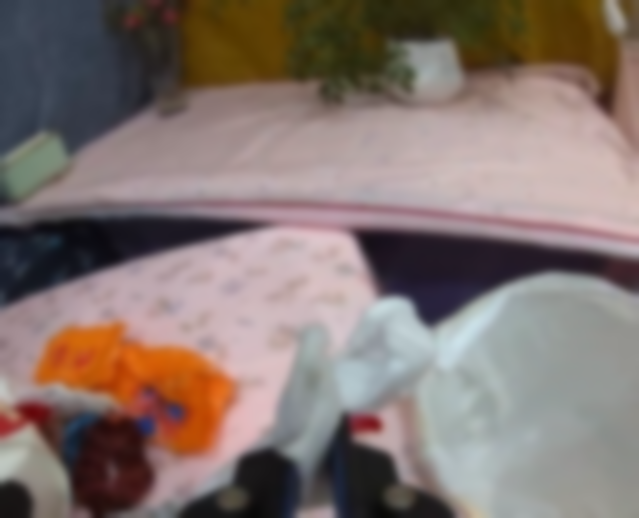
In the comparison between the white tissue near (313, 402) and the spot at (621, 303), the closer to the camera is the white tissue near (313, 402).
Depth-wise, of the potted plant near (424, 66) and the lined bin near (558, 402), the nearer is the lined bin.
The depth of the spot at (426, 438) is 245 mm.
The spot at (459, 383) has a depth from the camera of 352 mm.
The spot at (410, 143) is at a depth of 614 mm.
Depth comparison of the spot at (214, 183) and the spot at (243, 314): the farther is the spot at (214, 183).
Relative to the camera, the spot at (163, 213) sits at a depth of 598 mm.
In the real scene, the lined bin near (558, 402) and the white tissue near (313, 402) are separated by 418 mm, point to point.
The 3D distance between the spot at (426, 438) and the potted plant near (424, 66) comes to 681 mm.
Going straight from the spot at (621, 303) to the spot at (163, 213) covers 605 mm.
